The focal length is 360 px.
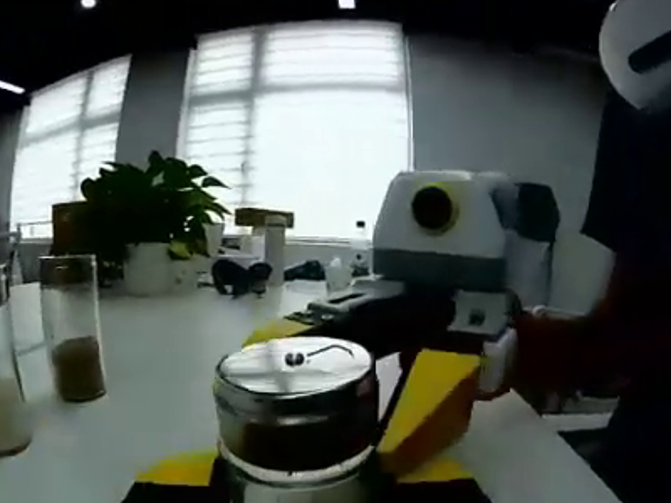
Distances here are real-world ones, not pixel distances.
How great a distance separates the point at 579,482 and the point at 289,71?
278.0 centimetres

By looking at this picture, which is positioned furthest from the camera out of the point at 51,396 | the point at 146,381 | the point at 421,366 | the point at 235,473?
the point at 146,381

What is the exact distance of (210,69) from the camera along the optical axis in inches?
97.56

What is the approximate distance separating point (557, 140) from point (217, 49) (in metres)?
2.749

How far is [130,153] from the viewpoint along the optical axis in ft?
8.159

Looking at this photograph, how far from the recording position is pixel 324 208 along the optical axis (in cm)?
240.6

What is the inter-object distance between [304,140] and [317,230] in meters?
0.657

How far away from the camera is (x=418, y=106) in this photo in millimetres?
2312

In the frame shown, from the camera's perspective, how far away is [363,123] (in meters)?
2.382

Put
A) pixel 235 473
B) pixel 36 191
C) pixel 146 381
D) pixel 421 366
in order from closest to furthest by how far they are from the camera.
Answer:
1. pixel 235 473
2. pixel 421 366
3. pixel 146 381
4. pixel 36 191

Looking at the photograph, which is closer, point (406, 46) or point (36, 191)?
point (406, 46)

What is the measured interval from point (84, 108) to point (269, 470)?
3779 millimetres

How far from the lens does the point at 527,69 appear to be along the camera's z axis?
2213 mm

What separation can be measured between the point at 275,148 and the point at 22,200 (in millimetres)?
2913

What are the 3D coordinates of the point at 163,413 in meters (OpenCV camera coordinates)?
(-0.134, 0.124, 0.231)

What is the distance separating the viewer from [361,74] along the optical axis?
7.813 feet

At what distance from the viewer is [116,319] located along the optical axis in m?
0.509

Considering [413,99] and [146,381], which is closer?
[146,381]

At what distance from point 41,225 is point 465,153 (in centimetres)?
385.1

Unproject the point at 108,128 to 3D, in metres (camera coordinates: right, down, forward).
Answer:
(-1.990, -1.185, 2.561)

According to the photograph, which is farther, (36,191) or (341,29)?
(36,191)

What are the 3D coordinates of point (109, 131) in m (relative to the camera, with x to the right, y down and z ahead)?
(-1.962, -1.144, 2.556)

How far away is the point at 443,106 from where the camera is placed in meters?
2.292
